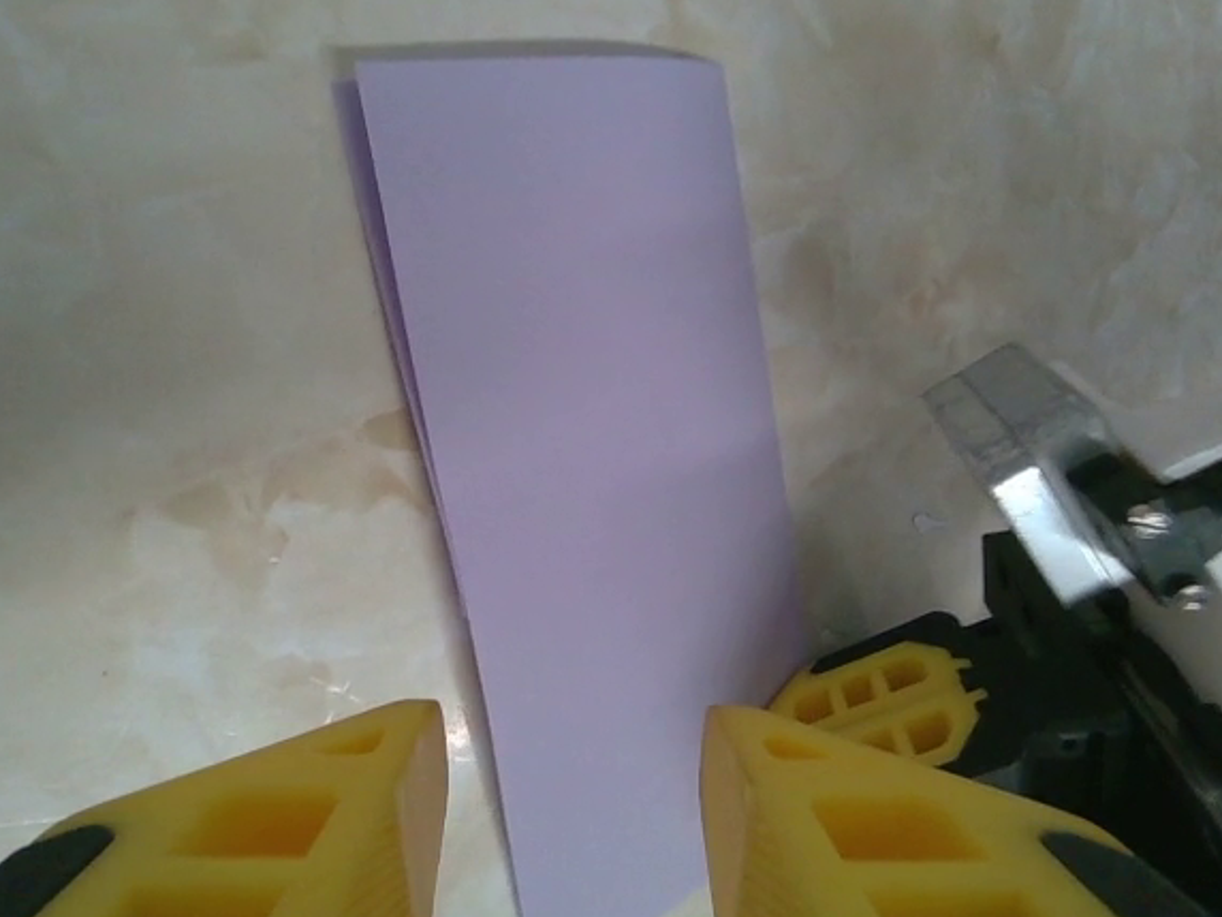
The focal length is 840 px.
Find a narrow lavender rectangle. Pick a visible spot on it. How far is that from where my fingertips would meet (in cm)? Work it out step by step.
Where the fingertips would meet: at (574, 745), depth ≈ 9.4 cm
Narrow lavender rectangle: at (582, 432), depth ≈ 18.3 cm
Ahead = object depth − fingertip depth = 18.3 − 9.4 = 8.9 cm
Right of the fingertips ≈ 0.2 cm
Down from the fingertips ≈ -3.6 cm
Distance = √(ahead² + right² + down²) = √(8.9² + 0.2² + (-3.6)²) = 9.6 cm
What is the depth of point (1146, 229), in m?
0.34
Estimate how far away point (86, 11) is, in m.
0.13
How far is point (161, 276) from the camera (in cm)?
13.5
